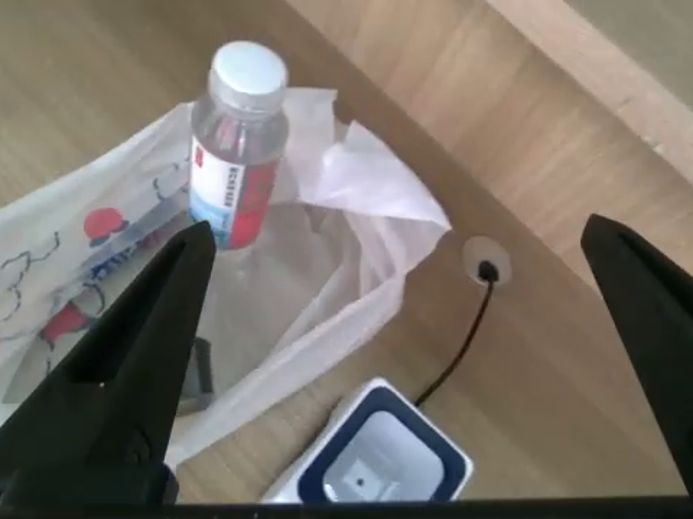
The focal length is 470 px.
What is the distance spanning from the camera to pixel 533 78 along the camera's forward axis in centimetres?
40.8

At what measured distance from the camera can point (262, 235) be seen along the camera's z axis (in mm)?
410

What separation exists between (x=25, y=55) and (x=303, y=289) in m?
0.33

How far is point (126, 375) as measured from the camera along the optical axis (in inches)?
2.97

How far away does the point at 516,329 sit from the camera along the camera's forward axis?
1.559 feet

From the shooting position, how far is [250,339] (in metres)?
0.38

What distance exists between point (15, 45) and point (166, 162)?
21.5 centimetres

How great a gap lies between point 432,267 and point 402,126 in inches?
6.60

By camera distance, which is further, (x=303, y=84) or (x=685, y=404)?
(x=303, y=84)

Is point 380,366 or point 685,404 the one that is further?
point 380,366

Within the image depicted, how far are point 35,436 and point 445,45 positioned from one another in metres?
0.46

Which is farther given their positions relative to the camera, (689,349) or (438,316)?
(438,316)

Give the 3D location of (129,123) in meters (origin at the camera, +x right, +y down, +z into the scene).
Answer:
(-0.199, -0.126, 0.438)

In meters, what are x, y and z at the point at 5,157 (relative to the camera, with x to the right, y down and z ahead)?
(-0.277, -0.083, 0.389)

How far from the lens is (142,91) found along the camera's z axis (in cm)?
45.6

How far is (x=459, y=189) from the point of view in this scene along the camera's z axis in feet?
1.68

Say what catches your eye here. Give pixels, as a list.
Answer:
- cable (461, 351)

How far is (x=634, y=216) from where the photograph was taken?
16.36 inches
